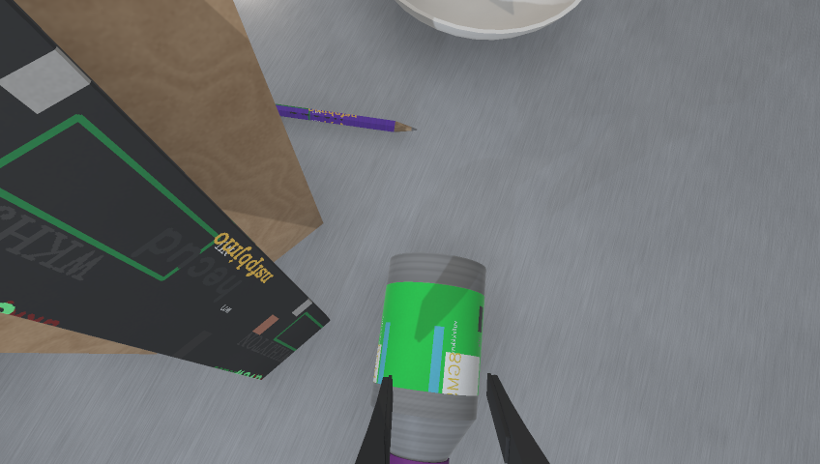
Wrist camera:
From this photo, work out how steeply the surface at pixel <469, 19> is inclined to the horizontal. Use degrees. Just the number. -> 2
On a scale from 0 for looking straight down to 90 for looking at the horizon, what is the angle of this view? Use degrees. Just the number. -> 17
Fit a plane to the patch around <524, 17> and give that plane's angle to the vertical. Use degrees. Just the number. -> 58
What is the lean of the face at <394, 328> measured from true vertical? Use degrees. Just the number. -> 40
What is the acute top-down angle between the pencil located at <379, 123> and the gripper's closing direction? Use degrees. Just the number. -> 8
